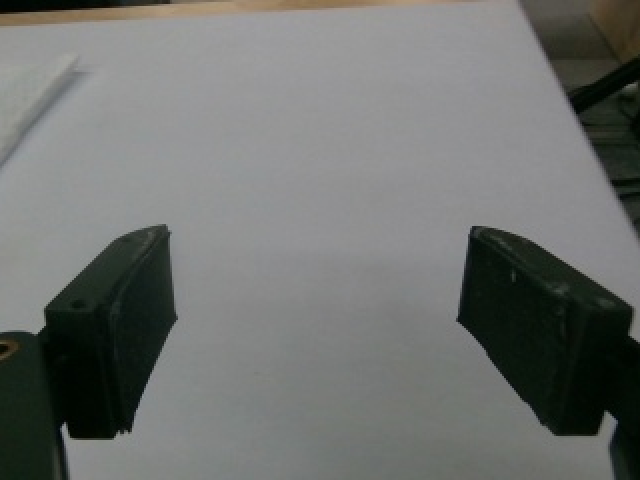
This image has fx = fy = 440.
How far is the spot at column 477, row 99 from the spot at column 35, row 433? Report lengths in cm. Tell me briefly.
The distance is about 27 centimeters.
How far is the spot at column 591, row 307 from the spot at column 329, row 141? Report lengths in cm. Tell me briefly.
The distance is about 19 centimeters.
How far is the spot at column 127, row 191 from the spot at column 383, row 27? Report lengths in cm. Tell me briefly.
The distance is about 23 centimeters.
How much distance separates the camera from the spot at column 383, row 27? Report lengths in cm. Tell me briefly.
Somewhere near 34 centimeters.
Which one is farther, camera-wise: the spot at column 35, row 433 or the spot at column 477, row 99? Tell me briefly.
That would be the spot at column 477, row 99.
